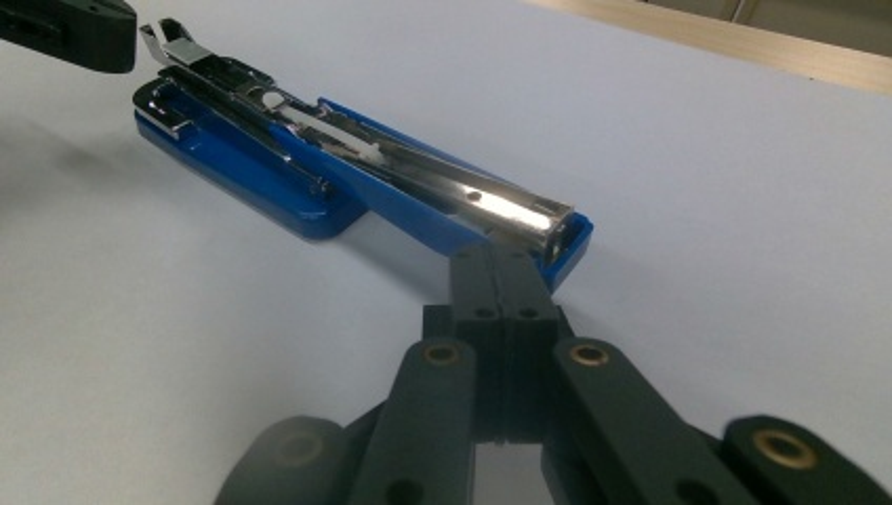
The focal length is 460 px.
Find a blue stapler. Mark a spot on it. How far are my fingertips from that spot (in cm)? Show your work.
Where the fingertips would meet: pixel (481, 278), depth ≈ 11.2 cm
Blue stapler: pixel (306, 158), depth ≈ 15.9 cm
Forward = object depth - fingertip depth = 15.9 - 11.2 = 4.7 cm
Right of the fingertips ≈ -5.7 cm
Down from the fingertips ≈ -3.9 cm
Total distance = sqrt(forward^2 + right^2 + down^2) = sqrt(4.7^2 + (-5.7)^2 + (-3.9)^2) = 8.4 cm
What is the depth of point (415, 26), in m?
0.283
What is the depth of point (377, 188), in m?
0.140
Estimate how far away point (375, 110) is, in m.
0.224
